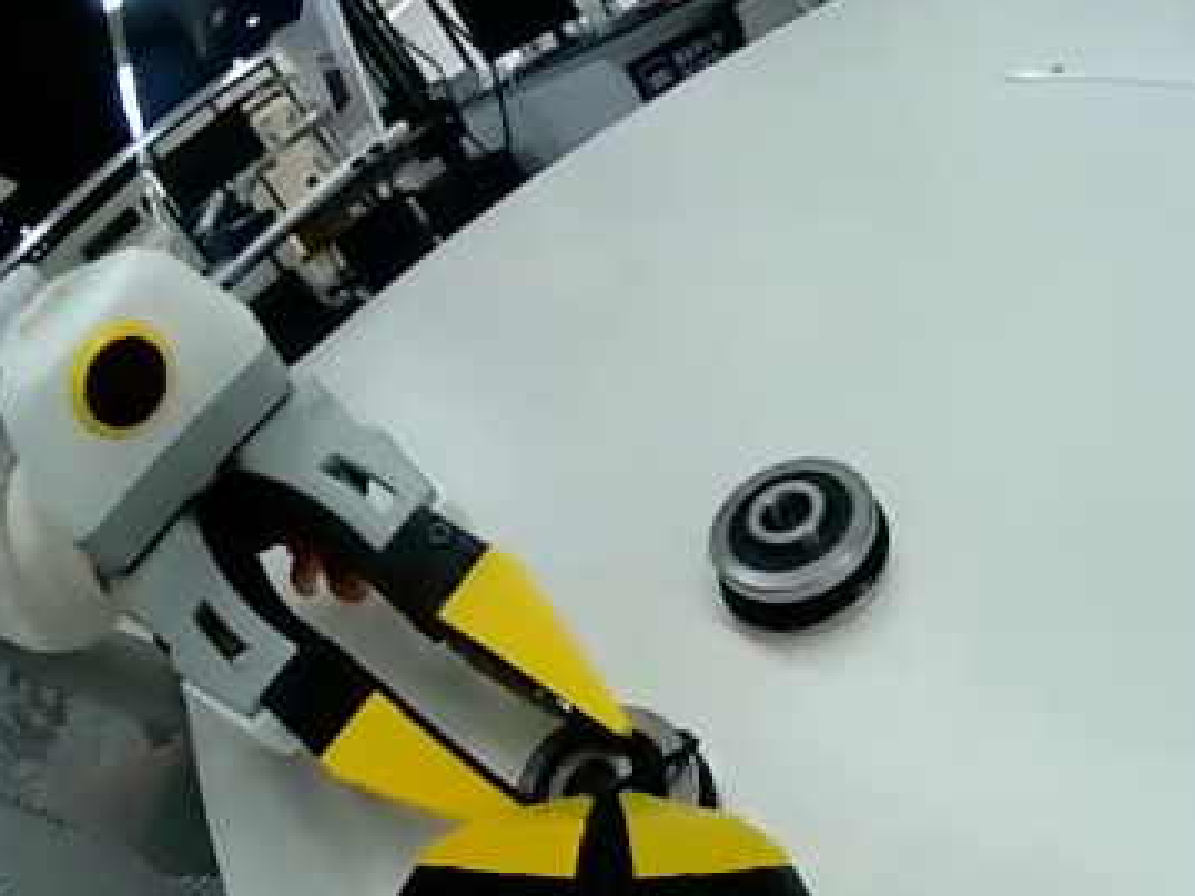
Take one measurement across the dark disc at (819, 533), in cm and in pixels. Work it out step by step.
Physical span ~ 4.0 cm
Opposite edges: (720, 583), (878, 504)
Span in pixels = sqrt((878 - 720)**2 + (583 - 504)**2) = 177 px
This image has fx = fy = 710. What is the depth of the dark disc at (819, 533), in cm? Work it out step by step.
Depth = focal length * physical span / span in pixels = 710 * 4.0 / 177 = 16.0 cm
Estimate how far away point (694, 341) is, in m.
0.278
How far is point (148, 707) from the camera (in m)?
0.266
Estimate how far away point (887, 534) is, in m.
0.150
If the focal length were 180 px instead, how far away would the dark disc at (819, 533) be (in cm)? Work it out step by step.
Depth = focal length * physical span / span in pixels = 180 * 4.0 / 177 = 4.1 cm
